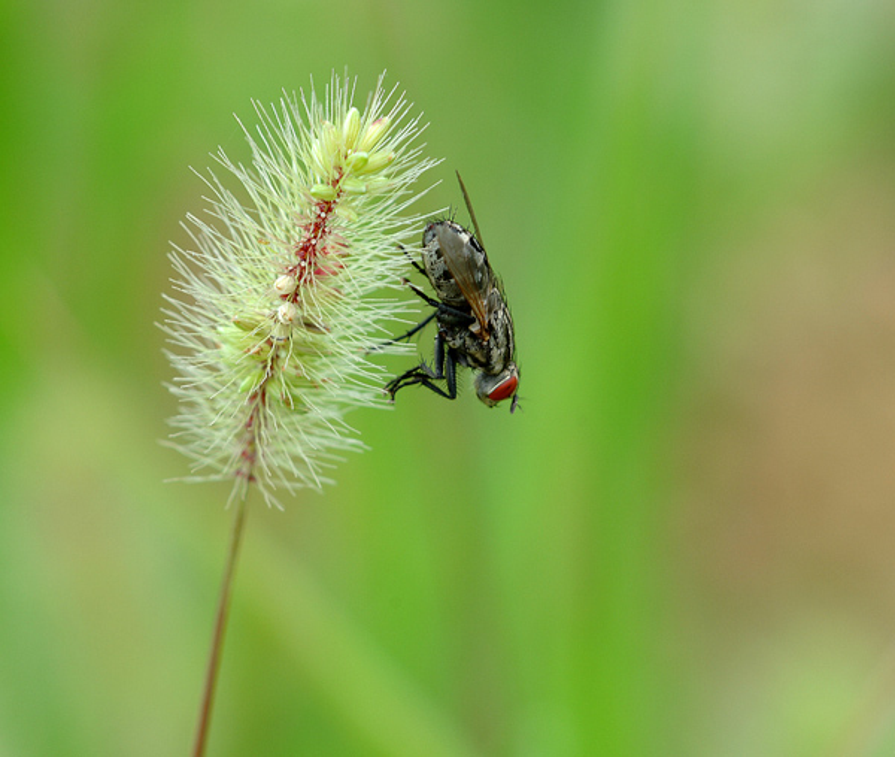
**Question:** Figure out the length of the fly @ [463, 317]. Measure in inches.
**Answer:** 0.5 in

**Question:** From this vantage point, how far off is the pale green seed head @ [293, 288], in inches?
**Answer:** 2.4 in

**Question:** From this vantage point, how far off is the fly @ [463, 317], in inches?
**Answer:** 3.0 in

